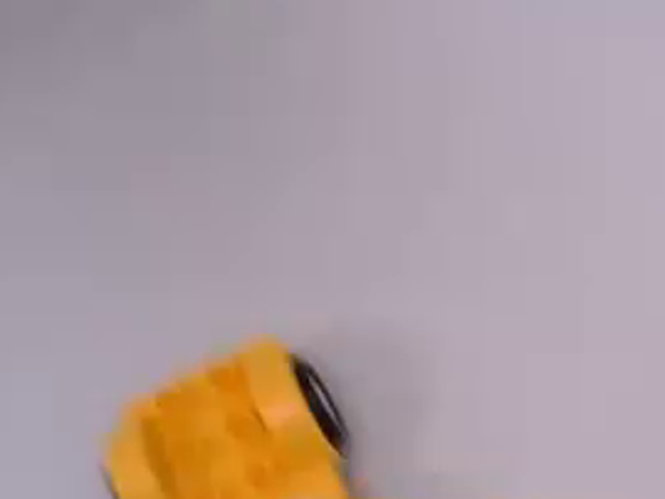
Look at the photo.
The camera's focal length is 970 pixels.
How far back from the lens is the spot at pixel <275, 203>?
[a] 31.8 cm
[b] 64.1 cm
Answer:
a
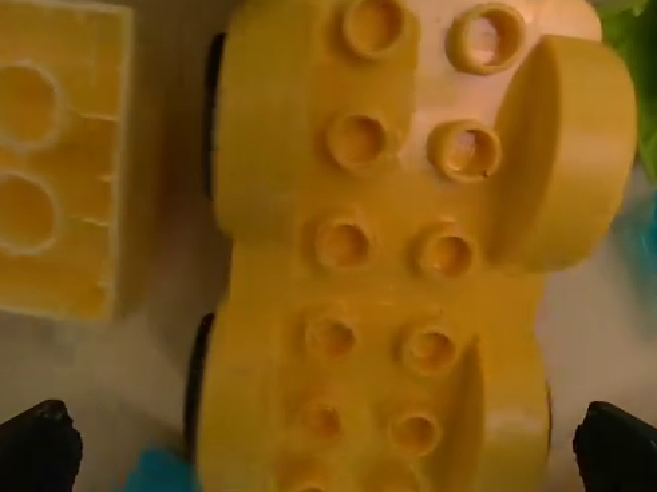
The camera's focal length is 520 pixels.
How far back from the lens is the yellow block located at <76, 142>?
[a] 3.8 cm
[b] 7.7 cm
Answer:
b
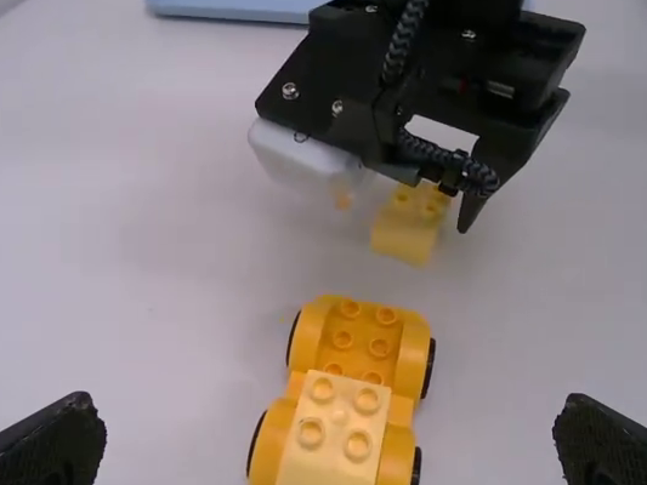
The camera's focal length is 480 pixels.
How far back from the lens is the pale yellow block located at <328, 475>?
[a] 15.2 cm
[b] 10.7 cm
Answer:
a
